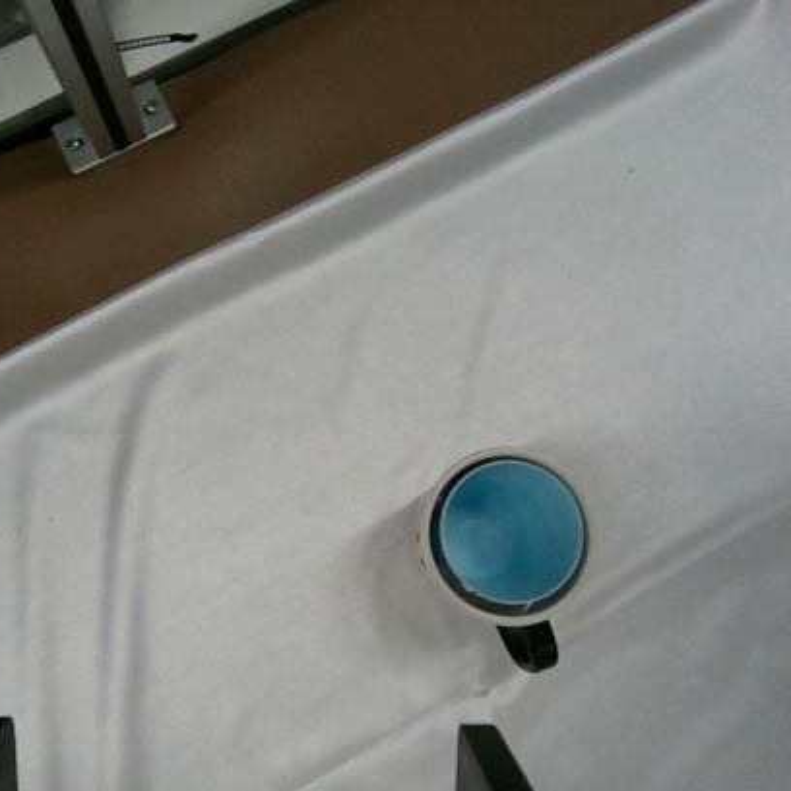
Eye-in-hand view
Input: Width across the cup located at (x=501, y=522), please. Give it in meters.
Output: 0.091 meters
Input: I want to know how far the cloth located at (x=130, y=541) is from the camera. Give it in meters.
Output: 0.491 meters
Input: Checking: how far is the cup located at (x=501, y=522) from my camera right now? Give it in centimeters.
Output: 46.0 centimeters
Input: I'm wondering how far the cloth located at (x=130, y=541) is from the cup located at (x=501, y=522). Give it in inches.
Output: 9.3 inches
